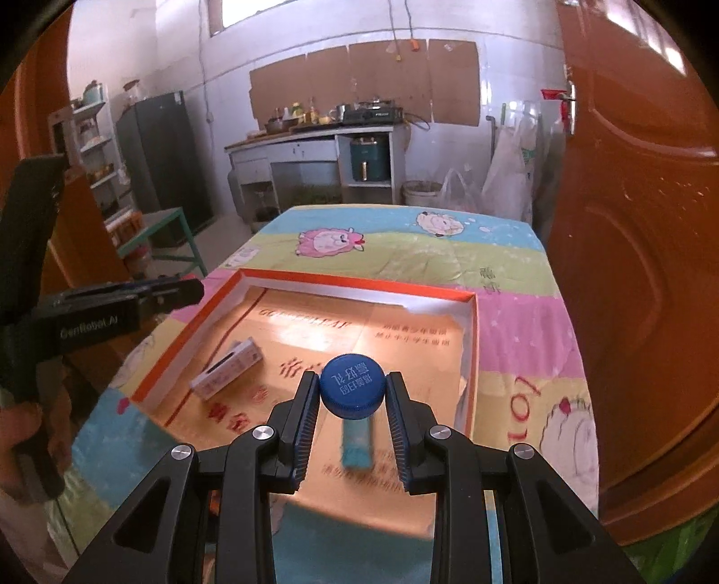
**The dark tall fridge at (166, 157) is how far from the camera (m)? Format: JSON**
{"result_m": 1.786}

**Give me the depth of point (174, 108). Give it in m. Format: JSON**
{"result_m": 1.617}

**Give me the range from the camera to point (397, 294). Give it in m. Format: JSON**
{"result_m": 0.297}

